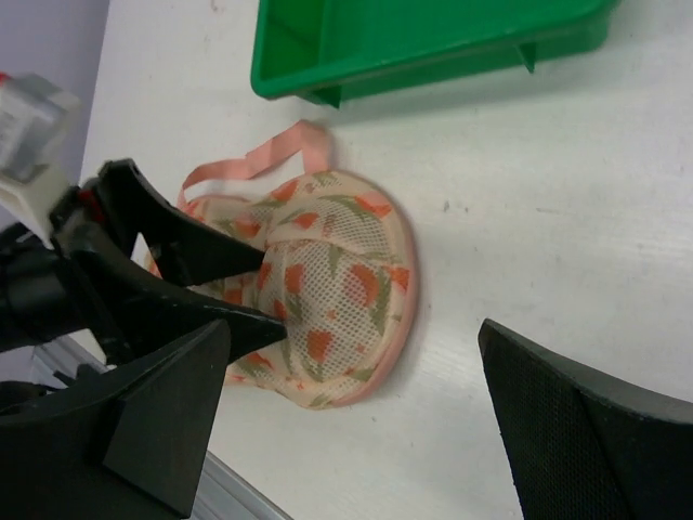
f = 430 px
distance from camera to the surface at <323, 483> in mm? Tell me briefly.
I'd estimate 328 mm.
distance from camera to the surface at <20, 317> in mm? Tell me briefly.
I'd estimate 220 mm.
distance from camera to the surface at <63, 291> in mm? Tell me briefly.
I'd estimate 221 mm.
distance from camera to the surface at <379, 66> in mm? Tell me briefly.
I'd estimate 258 mm.
